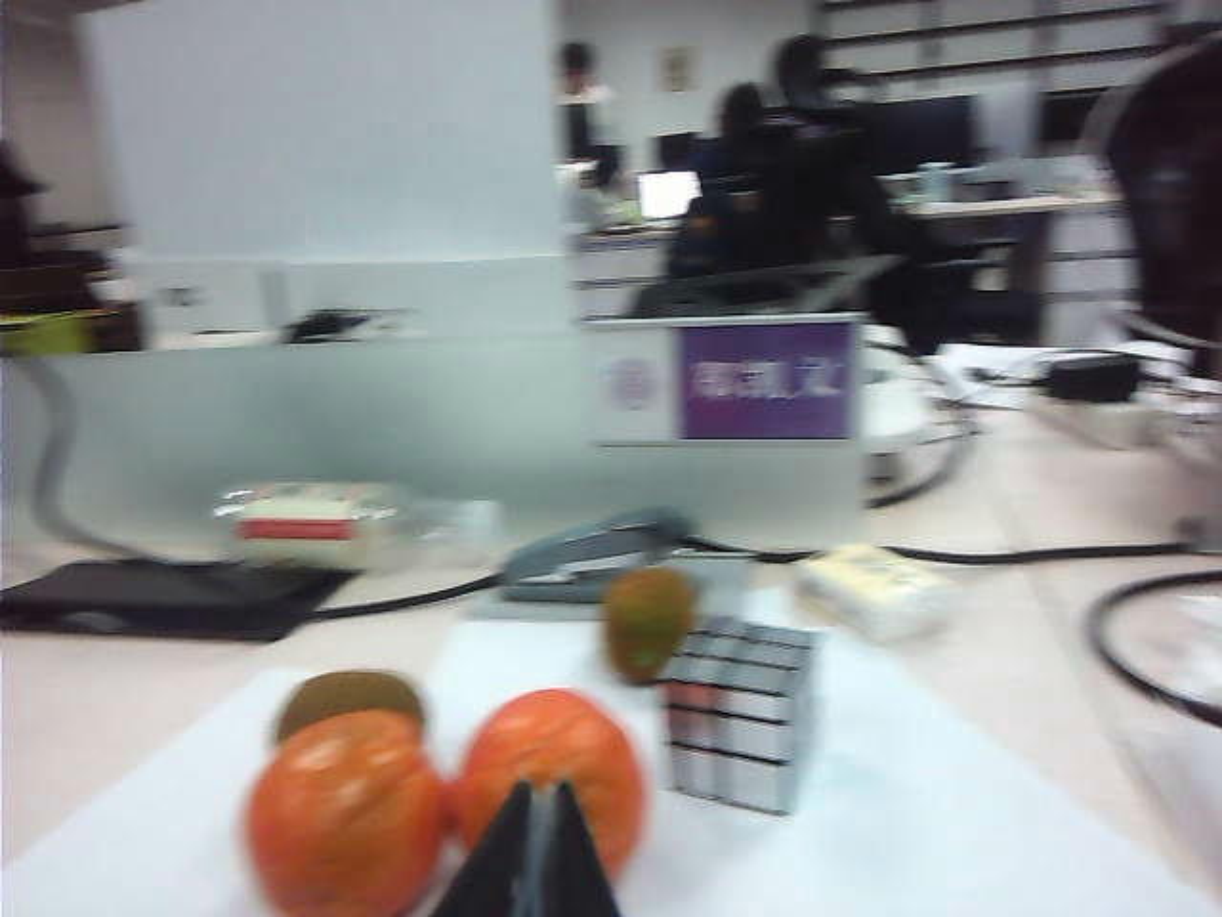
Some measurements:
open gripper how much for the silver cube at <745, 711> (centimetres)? Best guess: 7.3 centimetres.
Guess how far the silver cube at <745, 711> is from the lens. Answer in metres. About 0.364 metres from the camera.
